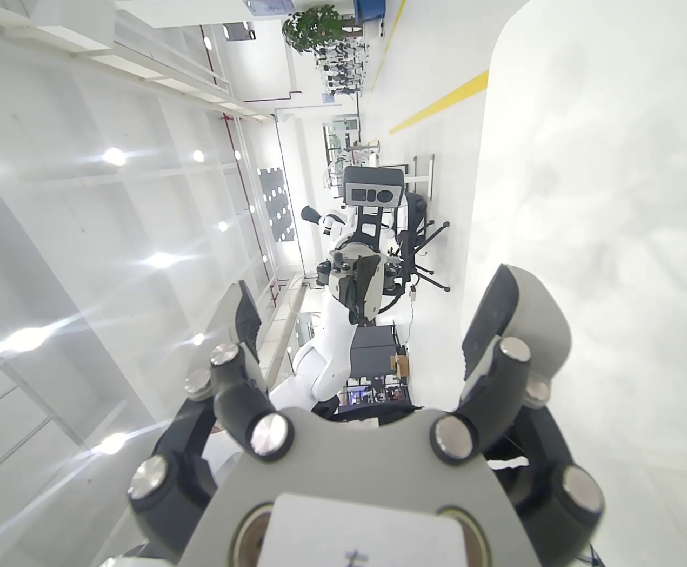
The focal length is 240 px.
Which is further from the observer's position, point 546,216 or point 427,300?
point 427,300

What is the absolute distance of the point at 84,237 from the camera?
3387 millimetres

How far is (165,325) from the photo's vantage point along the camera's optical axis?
14.452 feet

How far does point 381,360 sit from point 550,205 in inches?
198.63

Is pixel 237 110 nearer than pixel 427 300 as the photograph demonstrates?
No

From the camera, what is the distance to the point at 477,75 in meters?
1.39

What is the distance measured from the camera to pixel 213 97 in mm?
5066

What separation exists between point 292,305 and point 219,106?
5.24 meters

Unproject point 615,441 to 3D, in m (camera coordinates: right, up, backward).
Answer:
(0.260, -0.150, -0.219)

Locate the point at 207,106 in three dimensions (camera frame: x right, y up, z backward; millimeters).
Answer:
(-3028, 3999, -5398)

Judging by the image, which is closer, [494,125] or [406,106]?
[494,125]

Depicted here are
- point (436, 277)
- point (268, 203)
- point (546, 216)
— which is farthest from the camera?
point (268, 203)

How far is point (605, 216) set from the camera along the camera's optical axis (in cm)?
20.0

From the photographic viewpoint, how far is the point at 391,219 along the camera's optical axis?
9.852 ft

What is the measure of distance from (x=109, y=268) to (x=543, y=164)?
190.79 inches

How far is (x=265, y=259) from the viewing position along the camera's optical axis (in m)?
7.33

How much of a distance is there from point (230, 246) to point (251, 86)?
4114 millimetres

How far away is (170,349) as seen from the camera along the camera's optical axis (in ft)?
14.68

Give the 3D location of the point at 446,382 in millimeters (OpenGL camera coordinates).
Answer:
(1147, -1077, -2637)

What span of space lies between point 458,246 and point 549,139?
6.107ft

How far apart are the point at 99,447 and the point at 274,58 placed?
7917mm

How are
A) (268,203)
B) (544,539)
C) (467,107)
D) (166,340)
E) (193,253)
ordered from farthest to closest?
1. (268,203)
2. (193,253)
3. (166,340)
4. (467,107)
5. (544,539)

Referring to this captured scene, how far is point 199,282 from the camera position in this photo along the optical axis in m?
5.07
